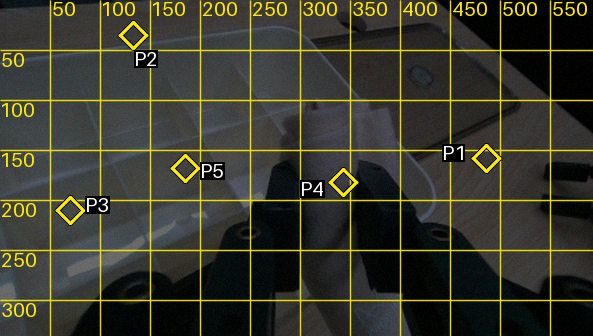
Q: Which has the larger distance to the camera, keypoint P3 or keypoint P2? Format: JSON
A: {"estimate": "keypoint P2"}
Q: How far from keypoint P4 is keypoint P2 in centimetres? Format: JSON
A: {"estimate_cm": 31.8}
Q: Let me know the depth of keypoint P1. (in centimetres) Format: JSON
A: {"estimate_cm": 36.8}
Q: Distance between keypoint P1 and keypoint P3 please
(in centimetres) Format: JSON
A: {"estimate_cm": 41.6}
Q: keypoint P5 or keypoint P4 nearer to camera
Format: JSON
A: {"estimate": "keypoint P4"}
